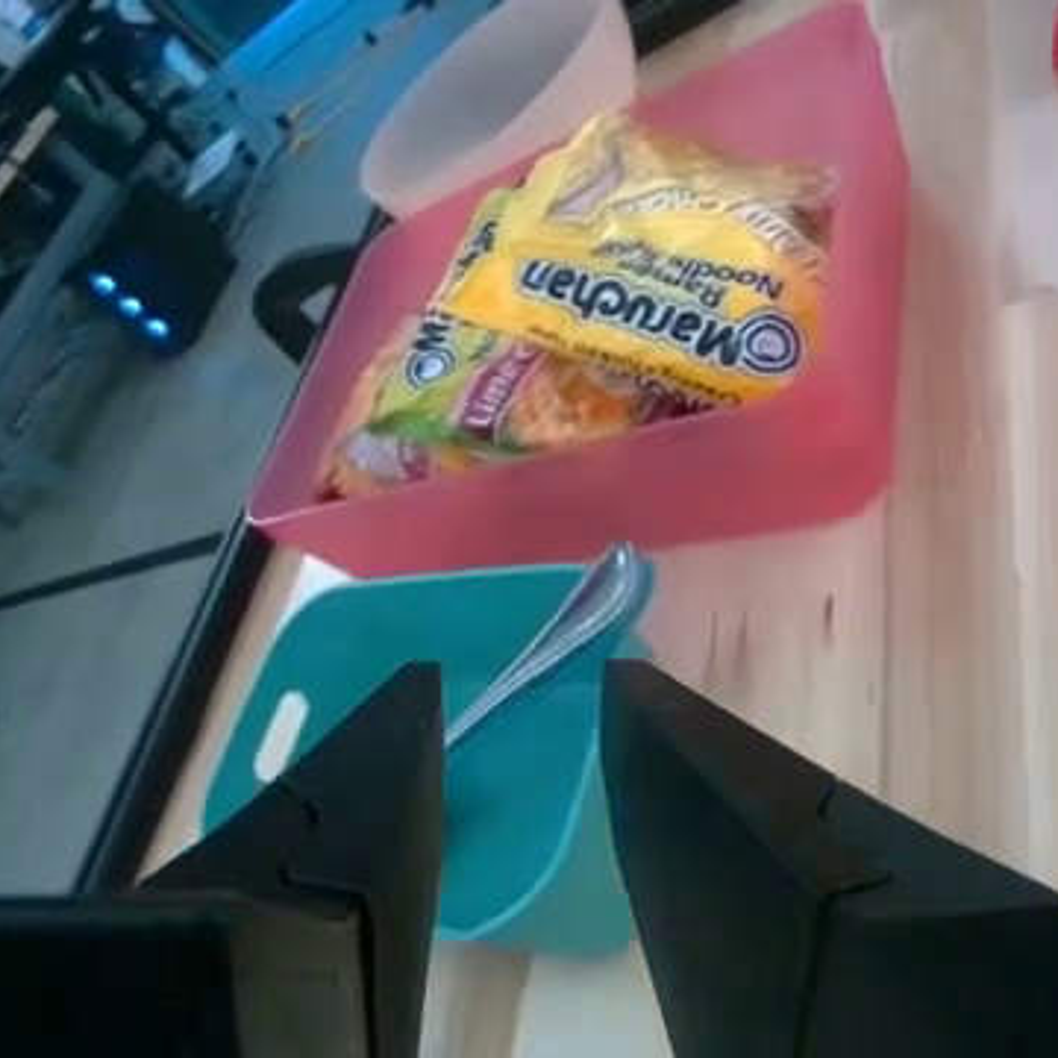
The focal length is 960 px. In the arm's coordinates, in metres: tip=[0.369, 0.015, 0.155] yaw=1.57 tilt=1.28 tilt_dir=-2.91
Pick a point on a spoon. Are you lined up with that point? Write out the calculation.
Spoon: at (568, 624)
Going straight down, the gripper lands: below the image
Gap right in the image ≈ -0.042 m
Gap up in the image ≈ 0.103 m
Image right, in the arm's axes = (cos(yaw), sin(yaw)) = (cos(1.57), sin(1.57)) = (0.001, 1.000)
Image up, in the arm's axes = (-sin(yaw), cos(yaw)) = (-1.000, 0.001)
Move = gap right × image right + gap up × image up = -0.042 × (0.001, 1.000) + 0.103 × (-1.000, 0.001) = (-0.103, -0.042) m
Target = tip + move = (0.369, 0.015) + (-0.103, -0.042) = (0.266, -0.027) m
Length of the move = √((-0.103)² + (-0.042)²) = 0.111 m
Lined up (within 0.02 m)? 0.111 ≥ 0.02, so no
